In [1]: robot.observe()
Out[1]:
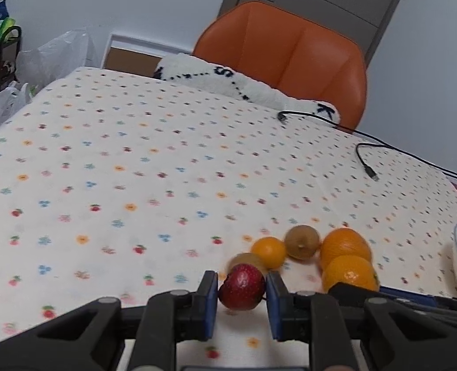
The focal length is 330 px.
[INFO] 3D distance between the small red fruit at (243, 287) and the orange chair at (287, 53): 83 centimetres
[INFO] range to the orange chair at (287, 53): 85 centimetres
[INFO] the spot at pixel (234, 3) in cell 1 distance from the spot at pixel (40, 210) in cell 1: 154 centimetres
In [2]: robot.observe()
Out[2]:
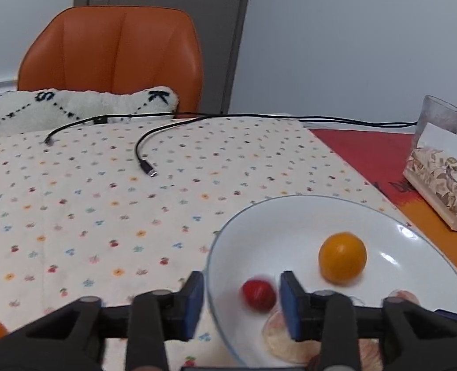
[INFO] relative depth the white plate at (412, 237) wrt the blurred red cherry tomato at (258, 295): 6 centimetres
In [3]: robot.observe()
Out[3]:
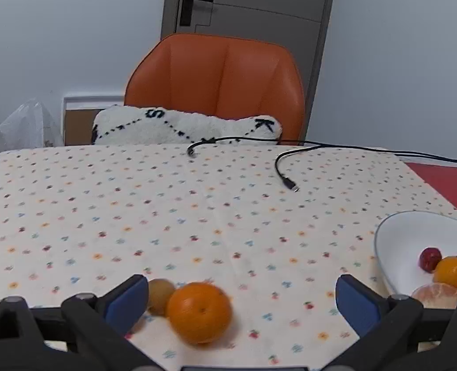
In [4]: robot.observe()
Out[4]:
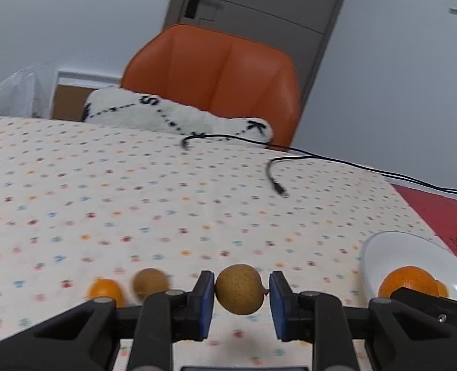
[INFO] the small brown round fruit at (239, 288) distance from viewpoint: 14 centimetres
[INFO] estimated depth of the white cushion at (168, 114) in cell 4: 77 centimetres
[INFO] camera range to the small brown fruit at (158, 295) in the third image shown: 21 centimetres
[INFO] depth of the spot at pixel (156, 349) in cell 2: 7 centimetres
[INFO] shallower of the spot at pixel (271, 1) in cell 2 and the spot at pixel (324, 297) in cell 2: the spot at pixel (324, 297) in cell 2
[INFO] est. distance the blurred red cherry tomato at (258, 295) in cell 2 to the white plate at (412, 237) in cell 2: 16 centimetres
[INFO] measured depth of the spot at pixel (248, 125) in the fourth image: 79 centimetres
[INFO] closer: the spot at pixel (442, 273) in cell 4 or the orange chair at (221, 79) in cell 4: the spot at pixel (442, 273) in cell 4
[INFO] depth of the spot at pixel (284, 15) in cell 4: 154 centimetres
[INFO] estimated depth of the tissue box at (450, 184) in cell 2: 35 centimetres
